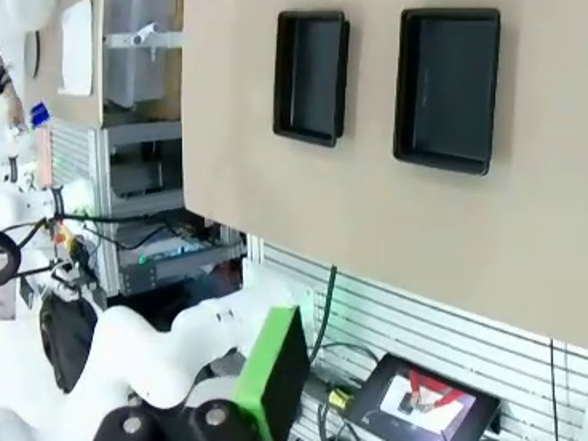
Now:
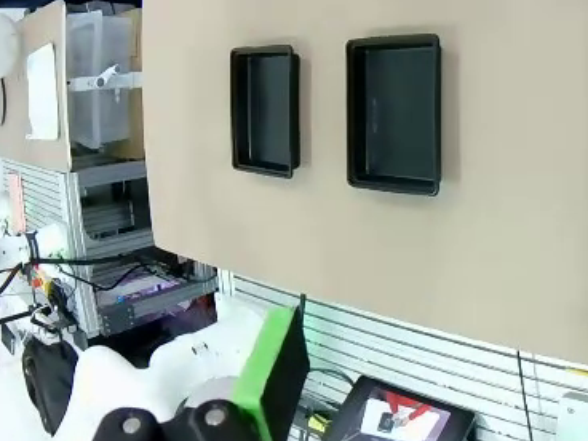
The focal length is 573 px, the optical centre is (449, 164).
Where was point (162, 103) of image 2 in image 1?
[201, 63]
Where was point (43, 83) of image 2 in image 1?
[79, 39]
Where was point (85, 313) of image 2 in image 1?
[106, 272]
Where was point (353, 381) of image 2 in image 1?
[378, 358]
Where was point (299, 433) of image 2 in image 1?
[318, 407]
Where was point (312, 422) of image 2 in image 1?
[332, 397]
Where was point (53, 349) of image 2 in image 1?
[71, 305]
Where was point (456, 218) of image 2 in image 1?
[503, 199]
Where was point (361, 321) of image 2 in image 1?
[392, 298]
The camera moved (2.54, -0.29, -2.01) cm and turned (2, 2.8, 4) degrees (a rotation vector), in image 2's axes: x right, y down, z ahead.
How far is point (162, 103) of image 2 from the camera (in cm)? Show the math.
Match in image 1: (201, 63)
Lens distortion: too large to triangulate
Estimated depth: about 101.3 cm
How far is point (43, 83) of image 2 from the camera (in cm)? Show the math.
Match in image 1: (79, 39)
Lens distortion: too large to triangulate
Estimated depth: about 167.7 cm
